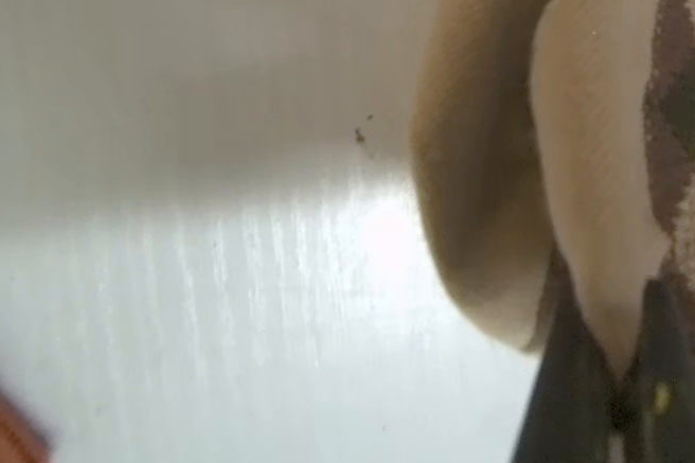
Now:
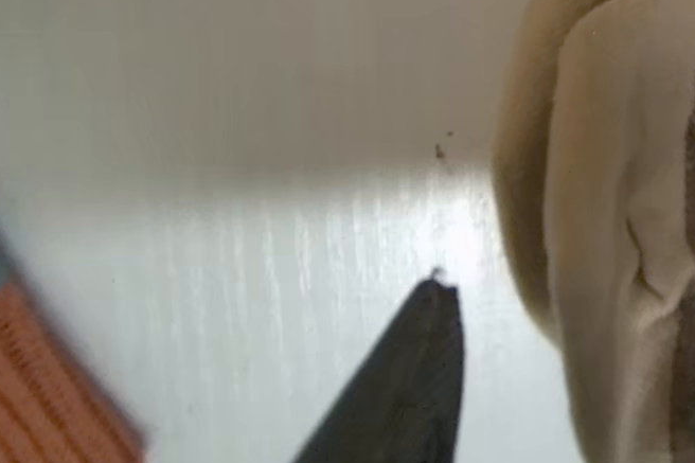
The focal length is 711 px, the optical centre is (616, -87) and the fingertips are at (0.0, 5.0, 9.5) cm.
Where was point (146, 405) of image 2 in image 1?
[50, 407]
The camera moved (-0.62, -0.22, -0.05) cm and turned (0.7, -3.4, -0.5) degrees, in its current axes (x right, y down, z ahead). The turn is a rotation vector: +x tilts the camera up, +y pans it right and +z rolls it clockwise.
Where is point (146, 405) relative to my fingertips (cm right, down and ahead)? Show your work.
Match in image 1: (50, 407)
Lens distortion: small
Without the rotation = (50, 407) rotated by (-0.7, 3.4, 0.5) degrees = (108, 393)
Shift in x = 108 - 146 = -38 px
Pixels from centre = 108 - 616 = -508 px
Depth = (focal length × move right - pixels from centre × move ahead) / shift = (711 × (-0.62) - (-508) × (-0.05)) / (-38) = (-440.82 - 25.4) / (-38) = -466.22 / (-38) = 12.3 cm
Right of the camera ≈ -8.1 cm
Down from the camera ≈ 8.0 cm
Offset = (right, down, depth) - fingertips = (-8.1, 8.0, 12.3) - (0.0, 5.0, 9.5) = (-8.1, 3.0, 2.8) cm
Would closing now pinch that exact spot? no
